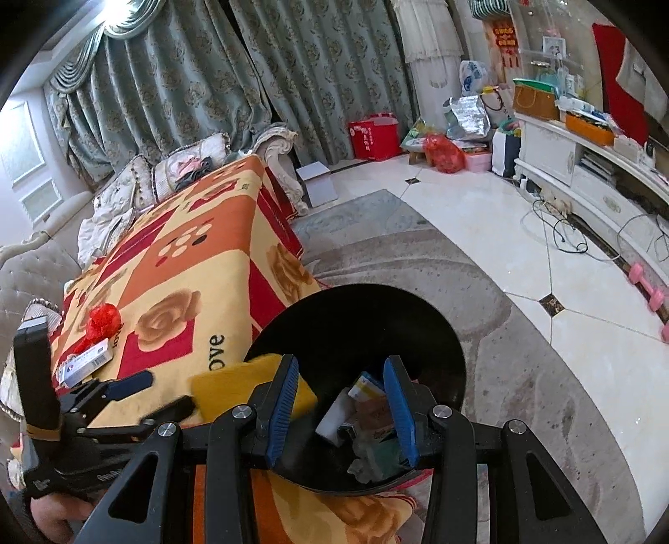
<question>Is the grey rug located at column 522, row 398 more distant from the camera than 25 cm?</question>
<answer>Yes.</answer>
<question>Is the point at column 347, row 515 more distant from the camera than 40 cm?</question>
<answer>No.</answer>
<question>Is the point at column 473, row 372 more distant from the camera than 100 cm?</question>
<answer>No.</answer>
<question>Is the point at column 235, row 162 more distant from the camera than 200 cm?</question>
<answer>No.</answer>
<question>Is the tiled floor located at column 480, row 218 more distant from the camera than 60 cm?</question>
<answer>Yes.</answer>
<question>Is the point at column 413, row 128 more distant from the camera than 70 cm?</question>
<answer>Yes.</answer>
